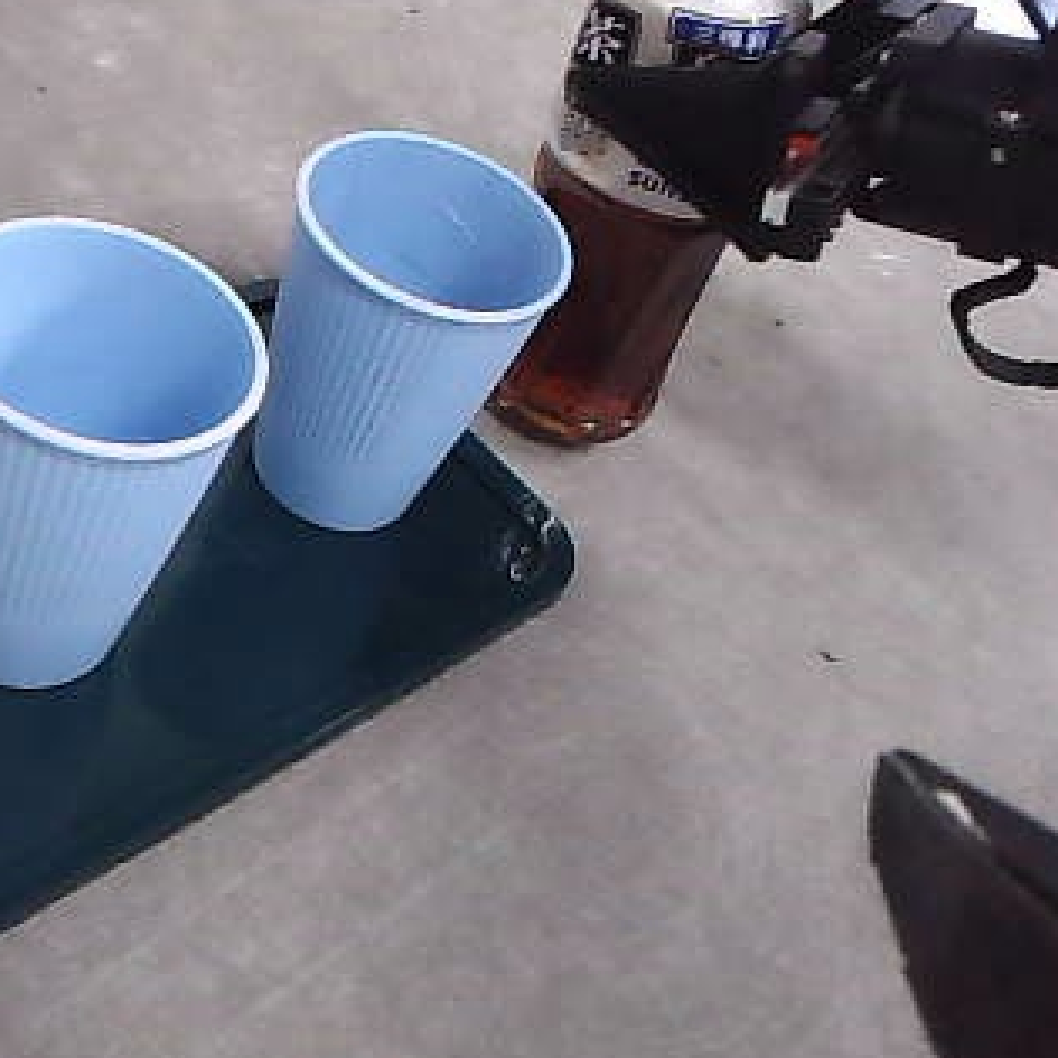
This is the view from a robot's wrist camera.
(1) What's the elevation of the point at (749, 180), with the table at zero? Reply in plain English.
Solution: It's 0.134m up.
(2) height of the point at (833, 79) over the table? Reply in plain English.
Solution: It's 0.169m up.
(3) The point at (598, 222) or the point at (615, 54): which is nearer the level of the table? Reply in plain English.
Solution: The point at (598, 222) is lower.
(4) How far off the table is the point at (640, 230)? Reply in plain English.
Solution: Its height is 0.094m.
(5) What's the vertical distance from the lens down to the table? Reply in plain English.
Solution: The camera is at 0.356m.
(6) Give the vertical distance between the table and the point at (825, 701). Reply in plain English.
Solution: It's 0.000m up.
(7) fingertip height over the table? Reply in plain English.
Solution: The tips are 0.254m up.
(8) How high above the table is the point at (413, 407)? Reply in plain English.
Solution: It's 0.069m up.
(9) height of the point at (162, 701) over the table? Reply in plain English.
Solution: Its height is 0.000m.
